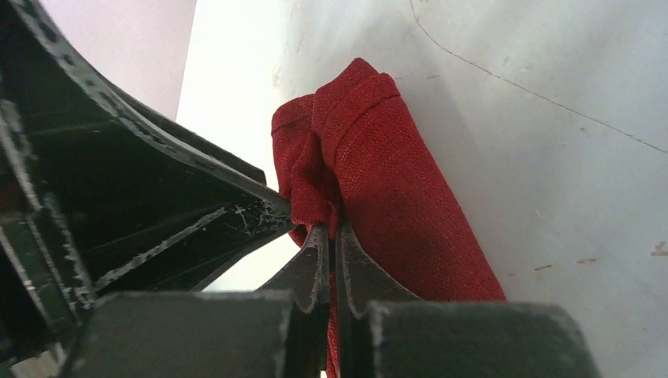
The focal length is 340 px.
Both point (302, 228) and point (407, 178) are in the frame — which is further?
point (302, 228)

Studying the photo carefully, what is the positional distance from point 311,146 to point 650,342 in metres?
0.116

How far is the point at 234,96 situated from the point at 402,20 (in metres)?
0.159

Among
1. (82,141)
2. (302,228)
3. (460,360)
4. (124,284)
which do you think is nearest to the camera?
(460,360)

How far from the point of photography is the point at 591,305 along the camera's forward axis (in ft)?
0.289

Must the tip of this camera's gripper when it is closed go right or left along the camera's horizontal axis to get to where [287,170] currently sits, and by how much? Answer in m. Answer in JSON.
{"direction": "left", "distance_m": 0.019}

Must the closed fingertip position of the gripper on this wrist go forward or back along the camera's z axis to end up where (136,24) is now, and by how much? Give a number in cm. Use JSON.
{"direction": "forward", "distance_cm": 21.9}

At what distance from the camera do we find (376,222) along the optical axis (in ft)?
0.386

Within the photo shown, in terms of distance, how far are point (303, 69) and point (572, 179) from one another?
0.453 ft

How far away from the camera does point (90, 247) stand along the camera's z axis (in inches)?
3.71

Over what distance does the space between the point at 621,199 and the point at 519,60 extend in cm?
4.7

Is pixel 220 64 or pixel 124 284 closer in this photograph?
pixel 124 284

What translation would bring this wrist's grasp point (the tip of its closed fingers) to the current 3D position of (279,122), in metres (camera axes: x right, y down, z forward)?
(-0.024, -0.047, 0.004)

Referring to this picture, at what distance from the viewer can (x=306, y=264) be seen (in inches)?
3.79

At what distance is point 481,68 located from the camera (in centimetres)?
10.8

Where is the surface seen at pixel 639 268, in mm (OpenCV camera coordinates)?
(73, 19, 81)

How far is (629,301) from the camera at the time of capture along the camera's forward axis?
0.269ft

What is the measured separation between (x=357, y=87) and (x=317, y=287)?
0.075 metres

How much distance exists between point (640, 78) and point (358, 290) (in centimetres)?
8.3

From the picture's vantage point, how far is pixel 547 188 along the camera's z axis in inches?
3.74

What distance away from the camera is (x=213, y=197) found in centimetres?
11.5

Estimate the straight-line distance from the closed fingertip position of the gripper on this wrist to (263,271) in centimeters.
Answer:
10.2

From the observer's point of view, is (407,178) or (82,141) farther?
(407,178)

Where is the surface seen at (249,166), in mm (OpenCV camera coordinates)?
(-40, -10, 154)

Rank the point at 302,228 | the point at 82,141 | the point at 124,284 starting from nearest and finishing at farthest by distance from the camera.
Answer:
the point at 82,141
the point at 124,284
the point at 302,228

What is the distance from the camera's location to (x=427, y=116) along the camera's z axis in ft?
0.408

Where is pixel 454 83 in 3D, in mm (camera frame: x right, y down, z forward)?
(40, -36, 115)
